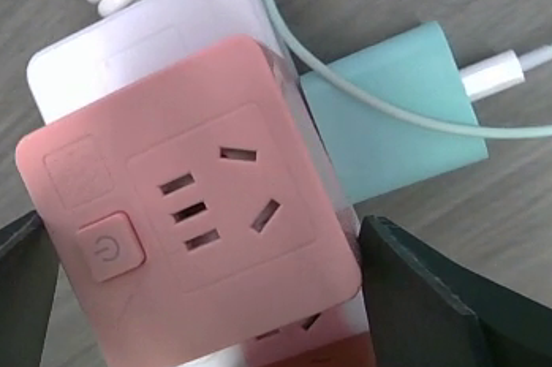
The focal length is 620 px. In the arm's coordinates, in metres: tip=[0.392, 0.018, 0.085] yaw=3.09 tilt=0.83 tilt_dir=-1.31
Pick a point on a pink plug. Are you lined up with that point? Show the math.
Pink plug: at (181, 198)
Where the gripper would land if lowered vertically: (209, 233)
Gap right in the picture ≈ 0.001 m
Gap up in the picture ≈ 0.011 m
Picture right, in the arm's axes = (cos(yaw), sin(yaw)) = (cos(3.09), sin(3.09)) = (-0.999, 0.052)
Picture up, in the arm's axes = (-sin(yaw), cos(yaw)) = (-0.052, -0.999)
Move = gap right × picture right + gap up × picture up = 0.001 × (-0.999, 0.052) + 0.011 × (-0.052, -0.999) = (-0.002, -0.011) m
New position = tip + move = (0.392, 0.018) + (-0.002, -0.011) = (0.390, 0.007) m
Length of the move = √((-0.002)² + (-0.011)²) = 0.011 m
Lined up (within 0.02 m)? 0.011 < 0.02, so yes
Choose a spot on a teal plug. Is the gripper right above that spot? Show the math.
Teal plug: at (381, 152)
Where the gripper would land if lowered vertically: (209, 233)
Gap right in the picture ≈ 0.036 m
Gap up in the picture ≈ 0.016 m
Picture right, in the arm's axes = (cos(yaw), sin(yaw)) = (cos(3.09), sin(3.09)) = (-0.999, 0.052)
Picture up, in the arm's axes = (-sin(yaw), cos(yaw)) = (-0.052, -0.999)
Move = gap right × picture right + gap up × picture up = 0.036 × (-0.999, 0.052) + 0.016 × (-0.052, -0.999) = (-0.037, -0.014) m
New position = tip + move = (0.392, 0.018) + (-0.037, -0.014) = (0.355, 0.004) m
Length of the move = √((-0.037)² + (-0.014)²) = 0.040 m
Lined up (within 0.02 m)? 0.040 ≥ 0.02, so no
